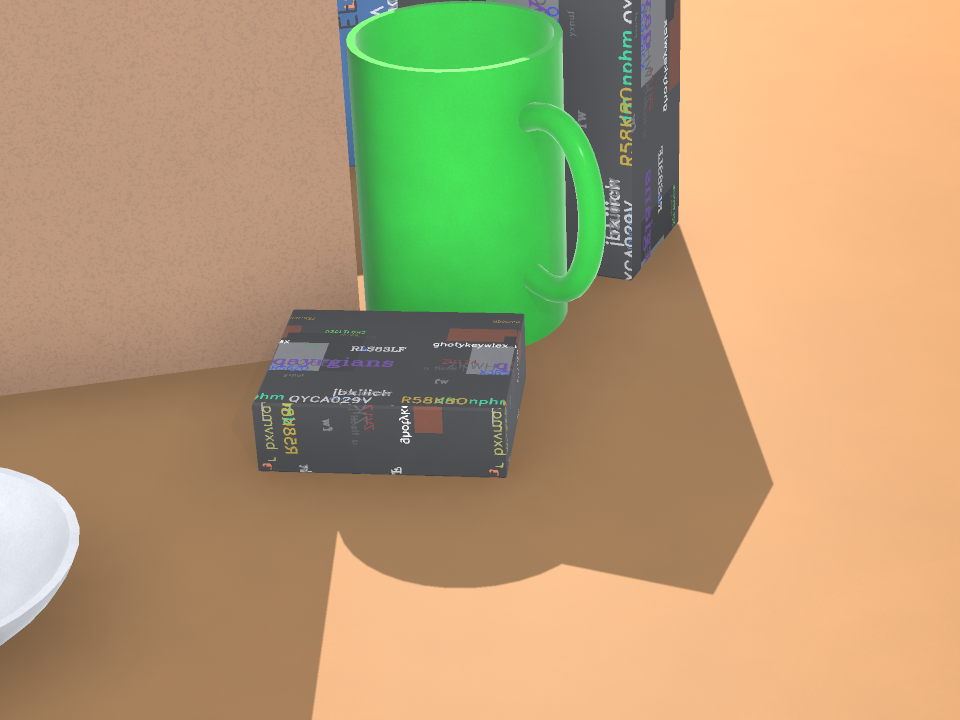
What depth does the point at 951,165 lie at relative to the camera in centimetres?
89.8

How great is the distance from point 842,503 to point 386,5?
352mm

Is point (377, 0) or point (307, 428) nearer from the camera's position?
point (307, 428)

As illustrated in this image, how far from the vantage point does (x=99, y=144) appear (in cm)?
70.4

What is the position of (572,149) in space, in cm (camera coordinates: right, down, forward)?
(3.3, -7.4, 70.1)

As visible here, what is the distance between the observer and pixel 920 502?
653 mm

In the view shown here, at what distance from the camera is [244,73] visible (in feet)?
2.309

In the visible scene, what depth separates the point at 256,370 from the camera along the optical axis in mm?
751

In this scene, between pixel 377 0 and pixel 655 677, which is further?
pixel 377 0

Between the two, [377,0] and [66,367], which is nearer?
[66,367]

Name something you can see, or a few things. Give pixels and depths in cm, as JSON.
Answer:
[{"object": "mug", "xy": [470, 164], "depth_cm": 71.8}]

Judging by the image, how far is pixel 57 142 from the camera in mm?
701

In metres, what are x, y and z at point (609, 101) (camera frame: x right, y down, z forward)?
(0.050, -0.100, 0.773)

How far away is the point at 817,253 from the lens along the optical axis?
2.697 feet

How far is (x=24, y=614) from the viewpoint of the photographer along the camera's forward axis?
0.574 m

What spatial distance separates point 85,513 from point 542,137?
21.3 centimetres

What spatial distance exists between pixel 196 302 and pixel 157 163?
0.188 feet

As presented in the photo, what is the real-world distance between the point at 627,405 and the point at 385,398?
0.315 feet
